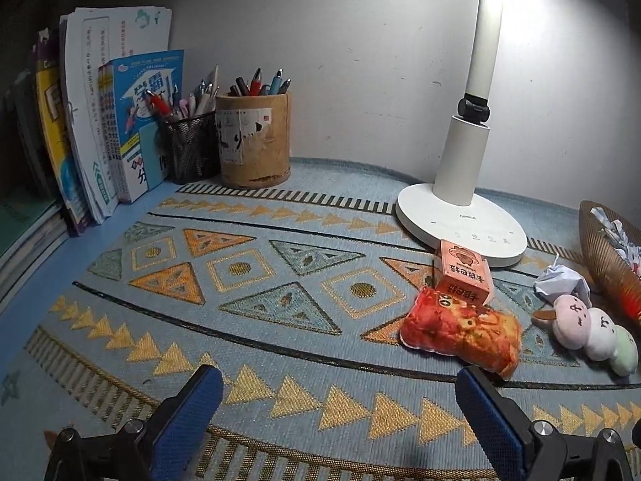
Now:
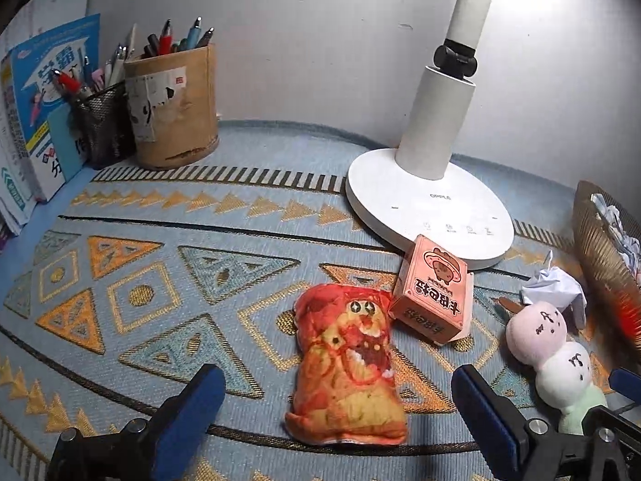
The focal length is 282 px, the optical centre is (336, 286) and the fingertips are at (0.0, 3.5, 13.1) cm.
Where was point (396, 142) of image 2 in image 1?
[432, 179]
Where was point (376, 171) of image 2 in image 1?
[418, 196]
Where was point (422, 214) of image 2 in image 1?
[454, 227]
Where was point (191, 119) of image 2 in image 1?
[273, 150]
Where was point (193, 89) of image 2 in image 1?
[276, 127]
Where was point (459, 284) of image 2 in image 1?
[478, 265]
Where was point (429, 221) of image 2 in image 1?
[459, 232]
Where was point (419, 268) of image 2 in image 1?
[448, 258]
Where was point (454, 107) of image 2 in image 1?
[475, 147]
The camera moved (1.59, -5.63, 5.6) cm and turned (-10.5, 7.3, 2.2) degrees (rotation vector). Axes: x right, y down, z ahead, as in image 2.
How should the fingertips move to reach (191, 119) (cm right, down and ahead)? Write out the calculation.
Same point in image 1: (273, 150)
Lens distortion: too large to triangulate
Depth by eye ≈ 20.5 cm
Right of the camera ≈ -13.7 cm
Down from the camera ≈ -15.8 cm
From the fingertips = (right, down, depth) − fingertips = (-13.7, -15.8, 20.5) − (0.0, 3.5, 13.1) = (-13.7, -19.3, 7.4) cm
Between the fingers? no
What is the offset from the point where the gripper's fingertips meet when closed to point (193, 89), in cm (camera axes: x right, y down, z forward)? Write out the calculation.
Same point in image 1: (276, 127)
Lens distortion: too large to triangulate
Depth by eye ≈ 18.3 cm
Right of the camera ≈ -13.0 cm
Down from the camera ≈ -17.8 cm
From the fingertips = (right, down, depth) − fingertips = (-13.0, -17.8, 18.3) − (0.0, 3.5, 13.1) = (-13.0, -21.3, 5.2) cm
Between the fingers? no
